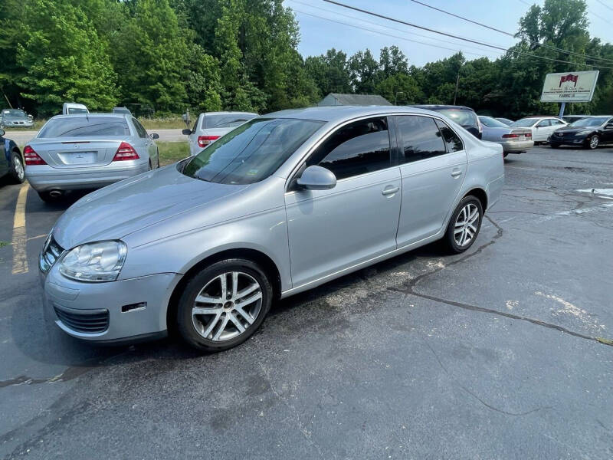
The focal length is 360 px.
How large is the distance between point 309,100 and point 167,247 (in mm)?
62125

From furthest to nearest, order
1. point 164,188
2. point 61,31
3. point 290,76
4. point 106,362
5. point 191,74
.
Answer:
point 290,76 → point 191,74 → point 61,31 → point 164,188 → point 106,362

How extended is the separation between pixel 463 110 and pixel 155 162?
27.7ft

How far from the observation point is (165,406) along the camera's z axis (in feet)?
6.75

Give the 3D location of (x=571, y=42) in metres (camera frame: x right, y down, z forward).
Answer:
(37.55, -26.57, 50.62)

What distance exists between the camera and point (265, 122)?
357 cm

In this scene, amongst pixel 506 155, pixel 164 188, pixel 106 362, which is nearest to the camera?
pixel 106 362

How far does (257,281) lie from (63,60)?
40160 millimetres

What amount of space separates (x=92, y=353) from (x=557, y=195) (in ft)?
27.4

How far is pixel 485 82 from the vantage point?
6281cm

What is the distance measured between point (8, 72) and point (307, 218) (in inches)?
1944

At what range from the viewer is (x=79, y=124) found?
6.02 meters

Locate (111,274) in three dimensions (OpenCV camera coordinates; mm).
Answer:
(-1146, 263, 2098)

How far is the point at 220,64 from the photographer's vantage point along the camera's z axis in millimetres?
47094

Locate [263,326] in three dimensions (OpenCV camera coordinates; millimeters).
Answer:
(-338, 770, 2836)

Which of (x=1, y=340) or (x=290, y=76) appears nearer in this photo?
(x=1, y=340)

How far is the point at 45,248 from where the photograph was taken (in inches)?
101

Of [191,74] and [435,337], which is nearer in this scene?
[435,337]

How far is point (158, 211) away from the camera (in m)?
2.38

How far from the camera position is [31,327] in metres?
2.77

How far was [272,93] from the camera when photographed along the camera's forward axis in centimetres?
5128

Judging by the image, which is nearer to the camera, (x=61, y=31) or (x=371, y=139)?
(x=371, y=139)

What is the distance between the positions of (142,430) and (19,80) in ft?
156
